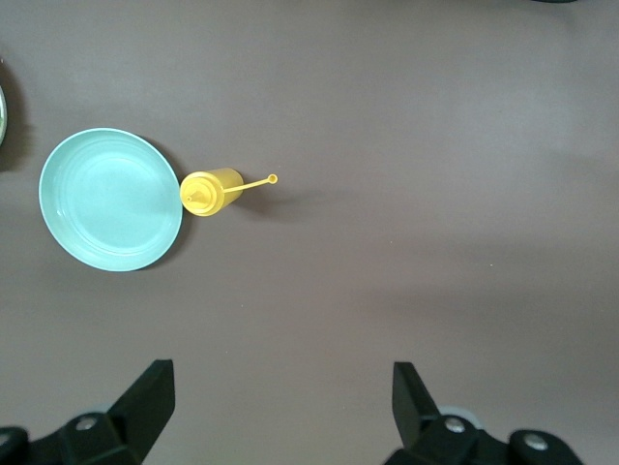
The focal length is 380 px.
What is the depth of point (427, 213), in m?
0.539
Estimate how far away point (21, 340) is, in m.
0.588
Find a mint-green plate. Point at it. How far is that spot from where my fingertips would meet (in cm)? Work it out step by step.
Where the fingertips would meet: at (287, 370), depth ~ 16.4 cm
Mint-green plate: at (108, 189), depth ~ 53.2 cm
Forward = object depth - fingertip depth = 53.2 - 16.4 = 36.8 cm
Right of the fingertips ~ -28.0 cm
Down from the fingertips ~ -12.4 cm
Straight-line distance = sqrt(forward**2 + right**2 + down**2) = sqrt(36.8**2 + (-28.0)**2 + (-12.4)**2) = 47.9 cm
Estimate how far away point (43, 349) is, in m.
0.591
